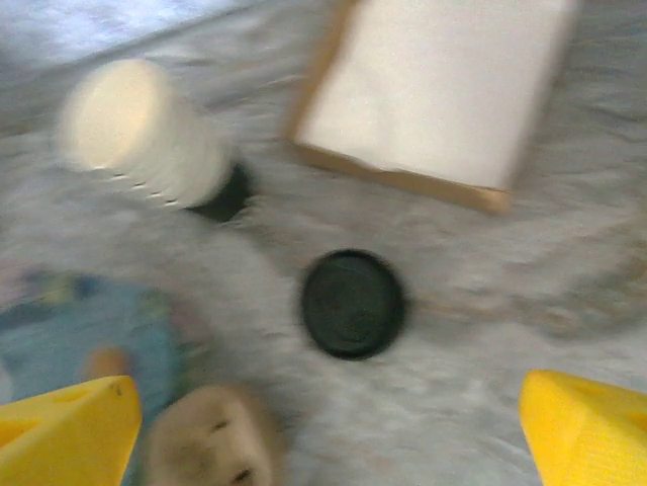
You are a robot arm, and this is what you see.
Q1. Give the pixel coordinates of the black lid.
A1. (352,304)

